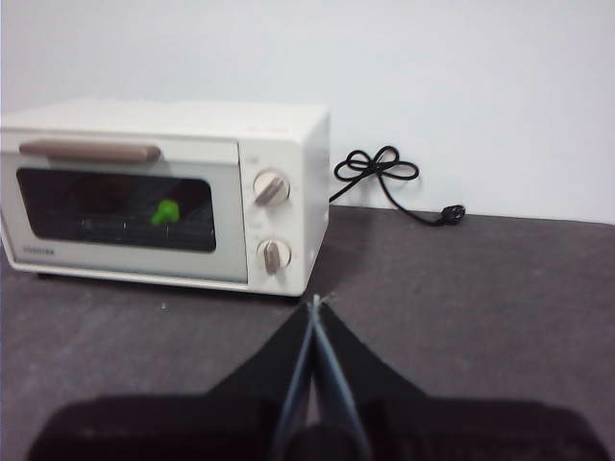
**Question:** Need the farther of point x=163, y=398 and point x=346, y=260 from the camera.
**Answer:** Point x=346, y=260.

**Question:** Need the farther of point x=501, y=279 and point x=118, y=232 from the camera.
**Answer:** Point x=501, y=279.

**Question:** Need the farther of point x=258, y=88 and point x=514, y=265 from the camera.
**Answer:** Point x=258, y=88.

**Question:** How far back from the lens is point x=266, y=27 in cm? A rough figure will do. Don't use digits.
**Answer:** Seventy-two centimetres.

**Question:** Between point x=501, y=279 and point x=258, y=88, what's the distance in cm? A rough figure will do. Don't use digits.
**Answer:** Fifty centimetres.

